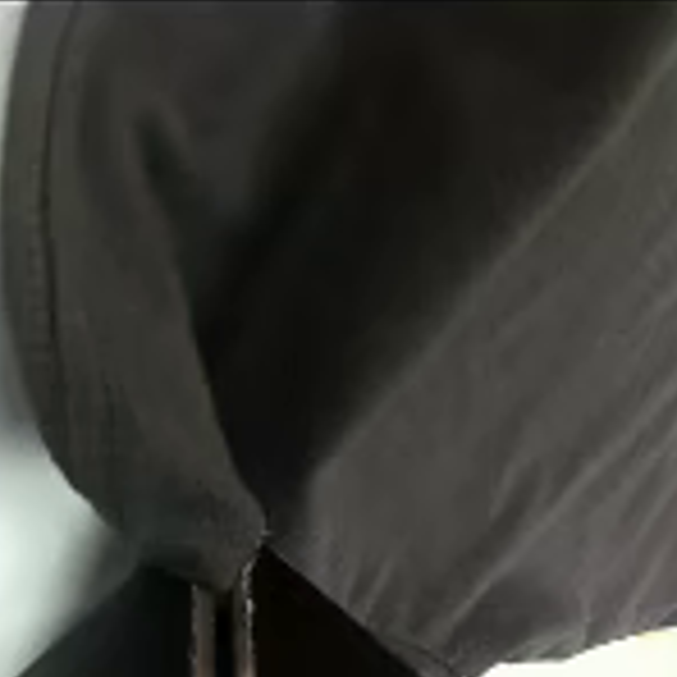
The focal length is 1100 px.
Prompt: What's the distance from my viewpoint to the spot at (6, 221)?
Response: 14.6 centimetres

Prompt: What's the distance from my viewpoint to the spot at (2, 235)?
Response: 14.7 centimetres

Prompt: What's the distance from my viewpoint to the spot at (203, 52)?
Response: 15.9 centimetres

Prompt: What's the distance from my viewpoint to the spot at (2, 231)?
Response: 14.6 centimetres

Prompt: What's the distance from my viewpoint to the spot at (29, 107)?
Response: 14.2 centimetres

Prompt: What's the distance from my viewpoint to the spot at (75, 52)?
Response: 14.3 centimetres

